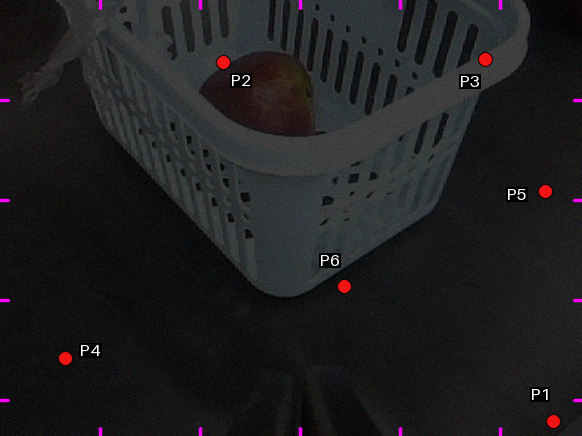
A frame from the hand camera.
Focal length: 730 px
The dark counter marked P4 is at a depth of 412 mm.
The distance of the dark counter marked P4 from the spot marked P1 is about 272 mm.
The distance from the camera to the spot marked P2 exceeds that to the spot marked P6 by 135 mm.
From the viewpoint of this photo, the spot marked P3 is 377 mm away.
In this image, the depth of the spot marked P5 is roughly 514 mm.
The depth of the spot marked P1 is 395 mm.
